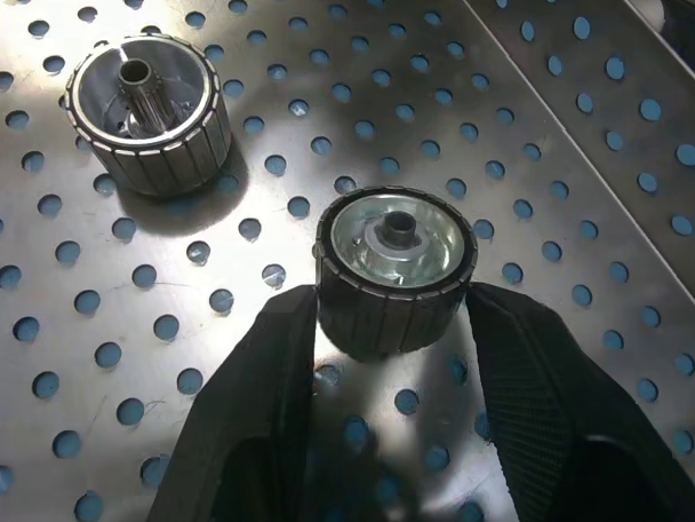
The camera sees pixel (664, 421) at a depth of 12 cm.
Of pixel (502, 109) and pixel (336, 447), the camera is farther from pixel (502, 109).
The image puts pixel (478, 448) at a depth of 11 cm.
